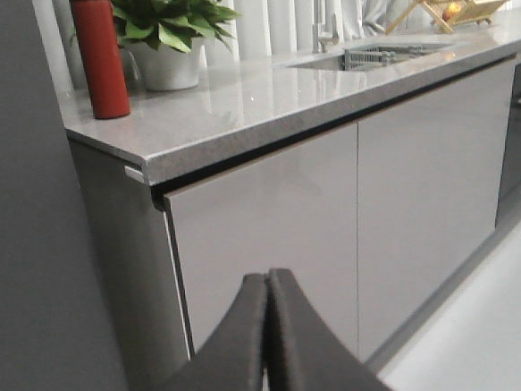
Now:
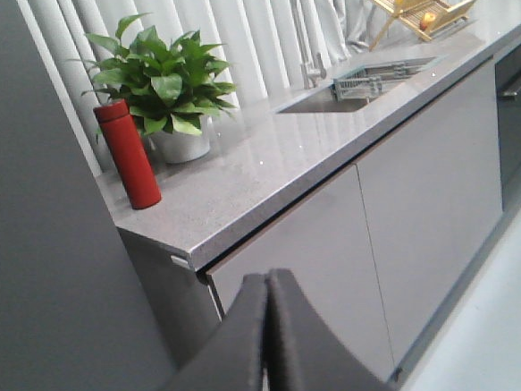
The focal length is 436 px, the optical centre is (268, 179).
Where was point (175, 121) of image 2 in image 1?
[162, 31]
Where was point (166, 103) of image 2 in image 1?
[155, 6]
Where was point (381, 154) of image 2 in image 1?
[386, 120]
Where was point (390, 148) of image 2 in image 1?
[397, 117]
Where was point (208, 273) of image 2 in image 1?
[166, 196]
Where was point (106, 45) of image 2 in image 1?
out of view
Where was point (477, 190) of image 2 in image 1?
[474, 194]
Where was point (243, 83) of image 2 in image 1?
[247, 37]
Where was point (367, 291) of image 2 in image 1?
[343, 269]
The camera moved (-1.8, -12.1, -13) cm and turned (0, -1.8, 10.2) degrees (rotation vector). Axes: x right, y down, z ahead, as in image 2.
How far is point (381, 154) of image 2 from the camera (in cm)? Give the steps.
In image 1: (386, 120)
Lens distortion: small
With the camera's turn undone = (386, 120) rotated by (0, 1.8, -10.2) degrees = (388, 98)
Shift in y = 98 − 154 = -56 px
Pixels from centre = 98 − 179 = -81 px
Depth = (focal length × move down − pixels from centre × move ahead) / shift = (436 × (-12.1) − (-81) × (-13)) / (-56) = (-5275.6 − 1053) / (-56) = -6328.6 / (-56) = 113.0 cm
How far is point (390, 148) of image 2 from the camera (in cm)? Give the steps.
In image 1: (397, 117)
Lens distortion: small
With the camera's turn undone = (397, 117) rotated by (0, 1.8, -10.2) degrees = (399, 93)
Shift in y = 93 − 148 = -55 px
Pixels from centre = 93 − 179 = -86 px
Depth = (focal length × move down − pixels from centre × move ahead) / shift = (436 × (-12.1) − (-86) × (-13)) / (-55) = (-5275.6 − 1118) / (-55) = -6393.6 / (-55) = 116.2 cm
